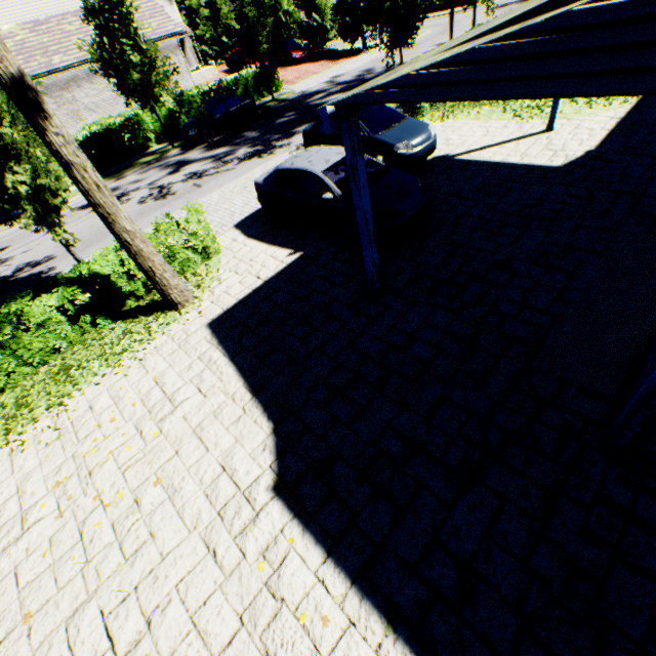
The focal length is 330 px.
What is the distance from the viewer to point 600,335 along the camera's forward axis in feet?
15.8

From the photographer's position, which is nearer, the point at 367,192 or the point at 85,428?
the point at 367,192

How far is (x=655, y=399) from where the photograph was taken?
2965 mm

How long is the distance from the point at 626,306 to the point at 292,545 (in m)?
5.91

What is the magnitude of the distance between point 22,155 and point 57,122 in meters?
4.02

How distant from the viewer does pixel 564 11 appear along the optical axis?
7.91ft

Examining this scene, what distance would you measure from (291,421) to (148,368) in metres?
3.49

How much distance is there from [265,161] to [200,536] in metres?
14.1

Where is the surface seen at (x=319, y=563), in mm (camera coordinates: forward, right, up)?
(3652, -97, -2619)

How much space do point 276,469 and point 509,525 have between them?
2843 mm

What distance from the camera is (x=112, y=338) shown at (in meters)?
7.49

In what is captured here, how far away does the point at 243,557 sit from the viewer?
3.86 meters

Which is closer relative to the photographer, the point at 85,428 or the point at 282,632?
the point at 282,632

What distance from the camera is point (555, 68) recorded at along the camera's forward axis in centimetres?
263

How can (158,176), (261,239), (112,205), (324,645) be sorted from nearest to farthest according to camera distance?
(324,645), (112,205), (261,239), (158,176)

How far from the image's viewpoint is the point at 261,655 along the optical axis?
10.6 ft

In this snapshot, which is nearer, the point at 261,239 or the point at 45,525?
the point at 45,525

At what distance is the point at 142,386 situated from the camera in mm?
6234

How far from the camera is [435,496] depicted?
385 cm

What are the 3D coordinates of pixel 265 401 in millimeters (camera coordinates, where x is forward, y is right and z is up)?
(5355, -1013, -1197)

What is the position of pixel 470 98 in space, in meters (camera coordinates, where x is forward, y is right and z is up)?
(3.18, 1.38, 2.22)

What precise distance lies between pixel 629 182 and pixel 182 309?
10.5 m

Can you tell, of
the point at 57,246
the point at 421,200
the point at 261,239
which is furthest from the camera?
the point at 57,246
